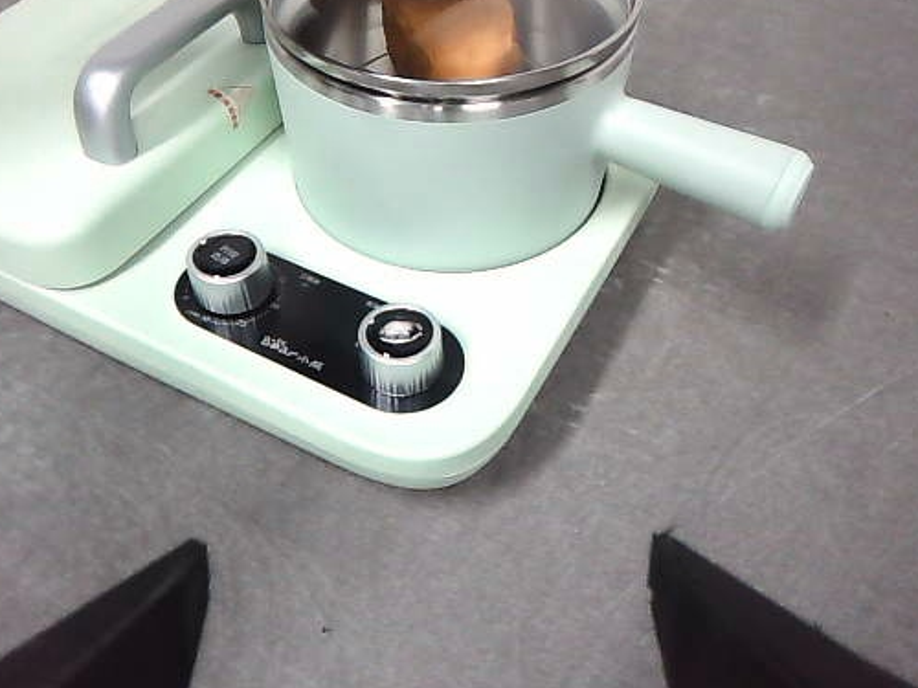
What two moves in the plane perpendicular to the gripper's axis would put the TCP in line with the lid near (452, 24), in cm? 1.0 cm right / 8.0 cm up
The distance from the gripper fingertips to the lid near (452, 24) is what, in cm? 28.1 cm
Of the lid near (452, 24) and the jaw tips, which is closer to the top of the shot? the lid near (452, 24)
